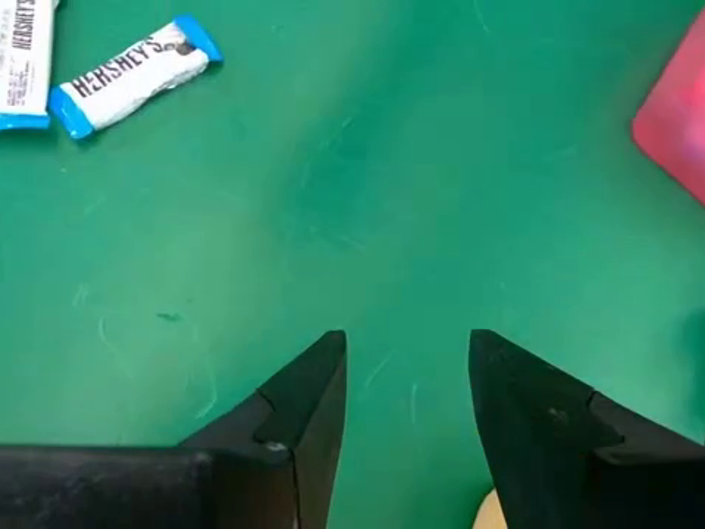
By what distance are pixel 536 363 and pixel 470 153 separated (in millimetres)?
242

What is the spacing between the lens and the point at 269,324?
24.8cm

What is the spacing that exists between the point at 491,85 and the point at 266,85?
0.498 feet

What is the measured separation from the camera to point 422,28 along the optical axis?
321 mm

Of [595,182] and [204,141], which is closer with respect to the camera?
[204,141]

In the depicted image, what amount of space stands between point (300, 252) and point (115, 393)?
115mm

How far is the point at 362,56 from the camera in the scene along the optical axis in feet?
0.99

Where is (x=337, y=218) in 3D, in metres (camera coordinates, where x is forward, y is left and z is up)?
(0.272, 0.009, 0.026)

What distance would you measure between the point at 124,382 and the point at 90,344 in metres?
0.02

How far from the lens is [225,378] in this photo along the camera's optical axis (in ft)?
0.78

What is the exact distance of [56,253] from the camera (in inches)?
9.07

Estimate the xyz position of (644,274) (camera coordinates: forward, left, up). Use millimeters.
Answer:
(318, -194, -6)

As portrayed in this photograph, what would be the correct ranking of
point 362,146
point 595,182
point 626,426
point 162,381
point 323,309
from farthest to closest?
point 595,182
point 362,146
point 323,309
point 162,381
point 626,426

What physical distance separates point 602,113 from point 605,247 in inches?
4.02

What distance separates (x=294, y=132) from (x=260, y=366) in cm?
13.5

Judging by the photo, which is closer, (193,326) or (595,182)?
(193,326)

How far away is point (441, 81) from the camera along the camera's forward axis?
0.31m

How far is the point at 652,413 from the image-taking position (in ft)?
0.96

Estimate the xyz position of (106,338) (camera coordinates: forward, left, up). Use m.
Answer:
(0.227, 0.119, -0.036)

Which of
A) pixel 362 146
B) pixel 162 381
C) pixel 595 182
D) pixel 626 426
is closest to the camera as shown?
pixel 626 426

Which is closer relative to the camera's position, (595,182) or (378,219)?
(378,219)

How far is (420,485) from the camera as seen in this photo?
248 mm

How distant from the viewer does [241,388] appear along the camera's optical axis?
9.34 inches
